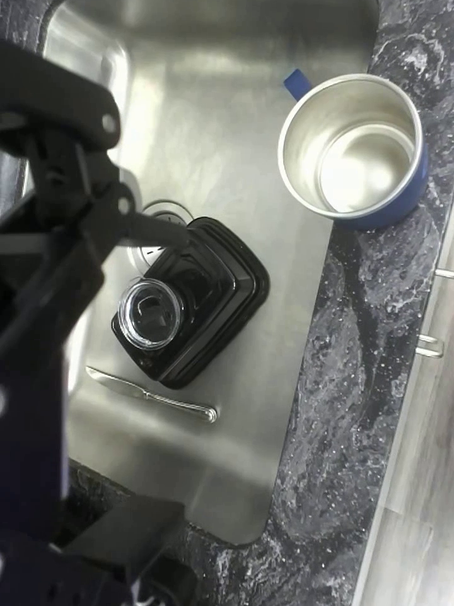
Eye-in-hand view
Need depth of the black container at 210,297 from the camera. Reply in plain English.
Maybe 0.56m.

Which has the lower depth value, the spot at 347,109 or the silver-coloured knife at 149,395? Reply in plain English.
The closer one is the spot at 347,109.

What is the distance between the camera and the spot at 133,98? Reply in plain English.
About 0.65m.

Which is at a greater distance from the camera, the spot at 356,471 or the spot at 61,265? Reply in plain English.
That's the spot at 356,471.

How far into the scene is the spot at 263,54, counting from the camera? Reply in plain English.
About 0.54m from the camera.

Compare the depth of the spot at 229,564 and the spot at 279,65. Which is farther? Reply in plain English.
Probably the spot at 279,65.

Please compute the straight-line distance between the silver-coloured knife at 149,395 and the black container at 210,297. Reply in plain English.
I'd say 0.18m.

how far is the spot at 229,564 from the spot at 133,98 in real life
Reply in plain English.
About 0.59m, straight-line.

